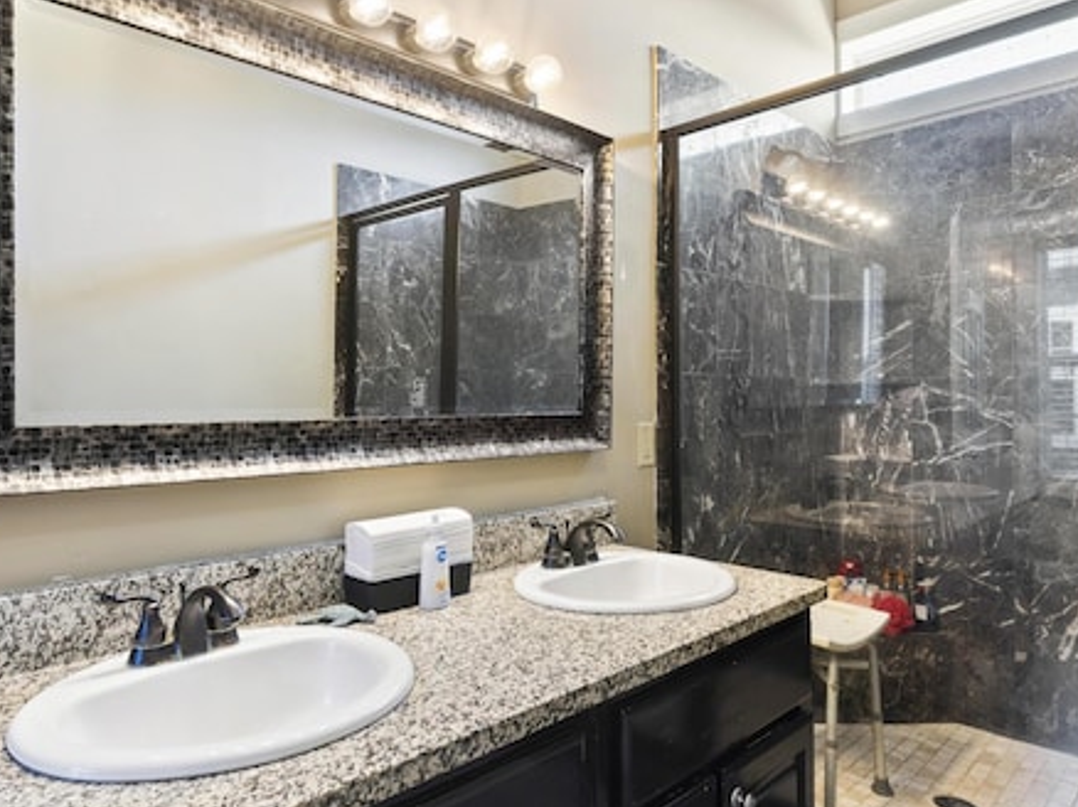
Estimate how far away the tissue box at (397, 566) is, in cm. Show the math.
Endpoints: (343, 559), (474, 559)
Physical span ≈ 23.1 cm
Span in the image = 474 - 343 = 131 px
Focal length ≈ 740 px
Depth = focal length * physical span / span in the image = 740 * 23.1 / 131 = 130.5 cm
